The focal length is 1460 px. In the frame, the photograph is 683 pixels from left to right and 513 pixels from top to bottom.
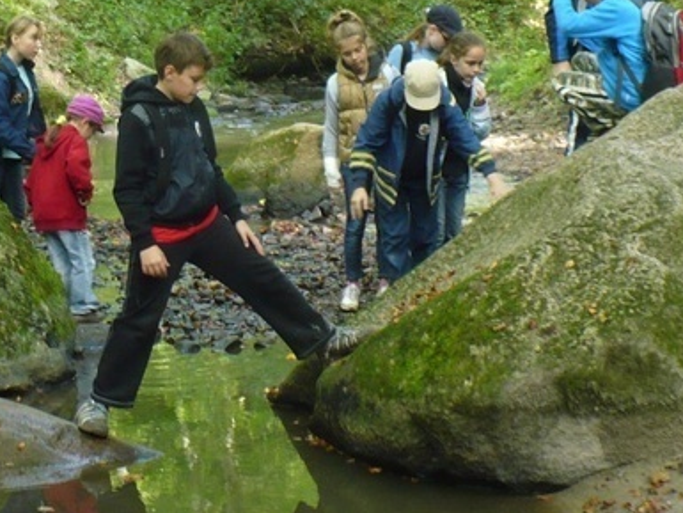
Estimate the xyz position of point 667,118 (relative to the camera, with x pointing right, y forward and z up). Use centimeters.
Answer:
(178, 829, 76)

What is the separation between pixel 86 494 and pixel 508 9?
830 inches

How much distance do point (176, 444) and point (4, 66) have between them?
3477mm

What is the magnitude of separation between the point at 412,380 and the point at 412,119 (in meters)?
2.72

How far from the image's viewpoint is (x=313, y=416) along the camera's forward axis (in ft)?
26.9

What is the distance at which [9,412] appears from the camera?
773cm

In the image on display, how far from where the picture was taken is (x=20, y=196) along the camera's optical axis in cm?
1096

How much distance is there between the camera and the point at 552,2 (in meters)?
9.18

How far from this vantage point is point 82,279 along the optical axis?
415 inches

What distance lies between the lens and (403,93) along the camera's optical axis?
9.34 m

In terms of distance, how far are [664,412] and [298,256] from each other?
20.8 feet

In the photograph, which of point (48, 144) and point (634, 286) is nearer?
point (634, 286)

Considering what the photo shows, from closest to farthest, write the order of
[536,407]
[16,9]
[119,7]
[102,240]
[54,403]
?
[536,407]
[54,403]
[102,240]
[16,9]
[119,7]

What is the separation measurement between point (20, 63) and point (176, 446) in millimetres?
3547

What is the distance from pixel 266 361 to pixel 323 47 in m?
18.4

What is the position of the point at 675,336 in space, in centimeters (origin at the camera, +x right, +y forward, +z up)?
(154, 698, -37)

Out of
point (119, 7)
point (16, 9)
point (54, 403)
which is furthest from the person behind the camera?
point (119, 7)

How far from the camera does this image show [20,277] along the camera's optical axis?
9.26m

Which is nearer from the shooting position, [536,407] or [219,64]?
[536,407]

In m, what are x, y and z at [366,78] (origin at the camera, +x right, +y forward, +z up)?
(0.17, 10.47, 1.26)

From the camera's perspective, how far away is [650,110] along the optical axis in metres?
8.42

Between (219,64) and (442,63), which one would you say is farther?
(219,64)

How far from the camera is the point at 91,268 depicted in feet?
34.9
